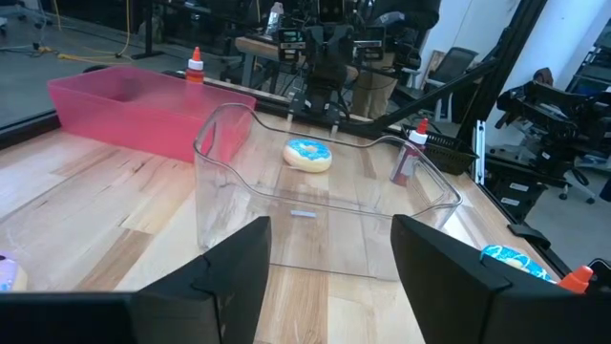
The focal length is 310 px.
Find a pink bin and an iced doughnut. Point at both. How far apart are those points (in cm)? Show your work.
Pink bin: at (128, 106), depth ~ 40.9 cm
Iced doughnut: at (306, 154), depth ~ 50.6 cm
Gap in the image plane ~ 24.4 cm
Depth gap = 50.6 - 40.9 = 9.7 cm
Straight-line distance = sqrt(gap in the image plane**2 + depth gap**2) = sqrt(24.4**2 + 9.7**2) = 26.3 cm
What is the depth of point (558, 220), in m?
2.72
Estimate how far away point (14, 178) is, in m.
0.33
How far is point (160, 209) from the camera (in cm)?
34.0
